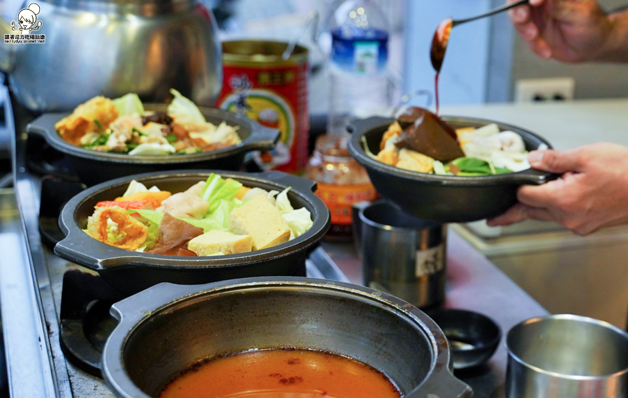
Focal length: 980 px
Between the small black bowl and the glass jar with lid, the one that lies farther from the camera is the glass jar with lid.
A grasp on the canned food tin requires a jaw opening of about 10.9 centimetres.
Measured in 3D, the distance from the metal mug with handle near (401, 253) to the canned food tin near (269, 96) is 31.6 centimetres.
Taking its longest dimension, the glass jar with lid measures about 12.1 centimetres.
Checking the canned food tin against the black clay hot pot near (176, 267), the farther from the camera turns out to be the canned food tin.
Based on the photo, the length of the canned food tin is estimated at 17.4 centimetres.
